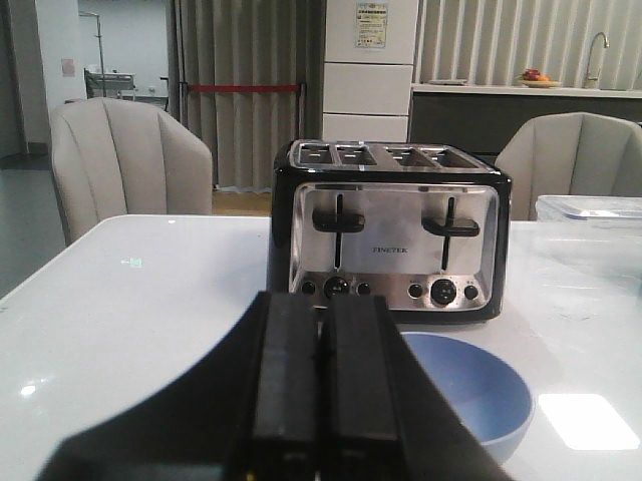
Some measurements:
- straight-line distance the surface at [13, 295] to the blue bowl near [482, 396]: 535 mm
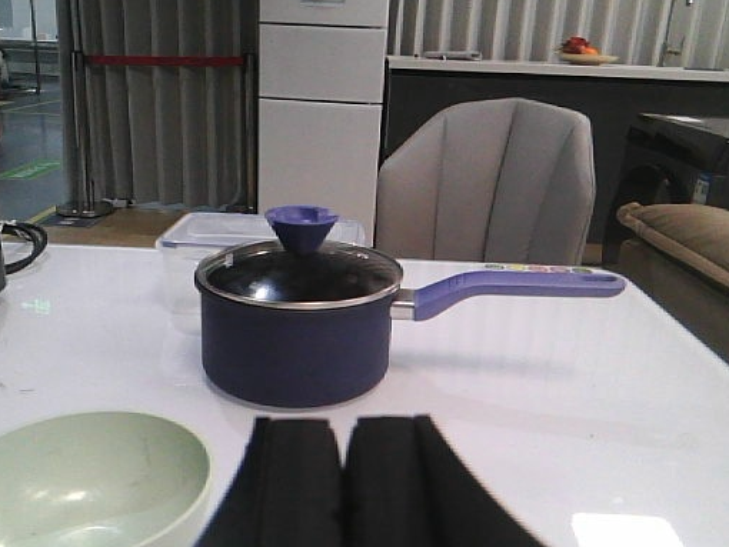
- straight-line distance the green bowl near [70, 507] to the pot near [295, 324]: 190 mm
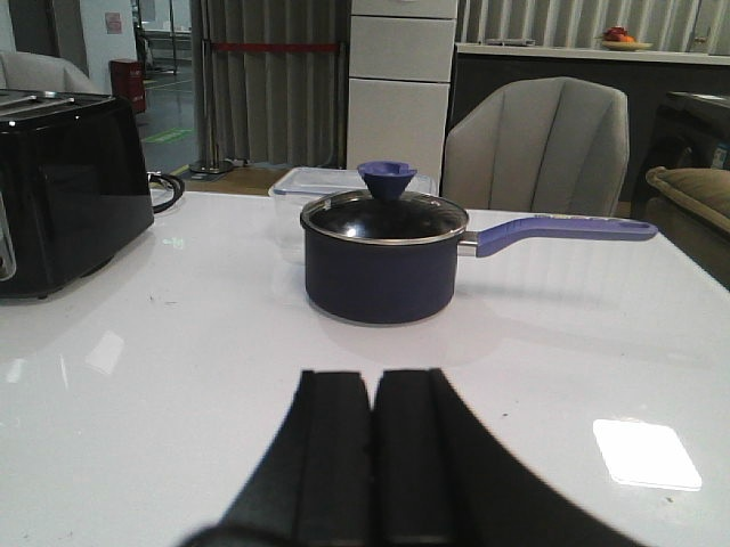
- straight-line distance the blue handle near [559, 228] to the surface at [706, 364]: 175 mm
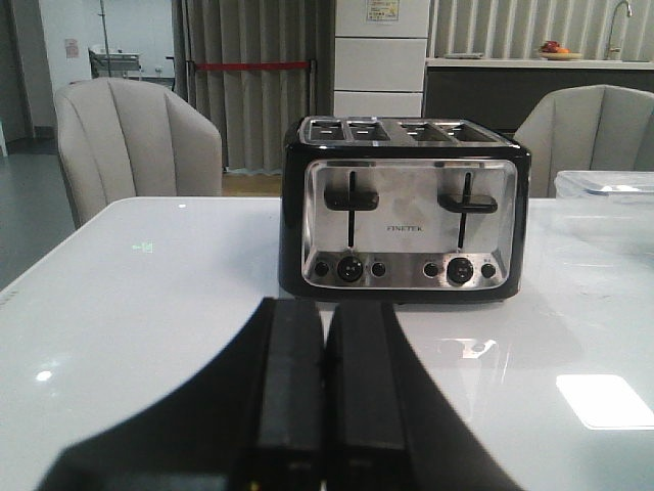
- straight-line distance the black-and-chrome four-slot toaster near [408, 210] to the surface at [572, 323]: 206 mm
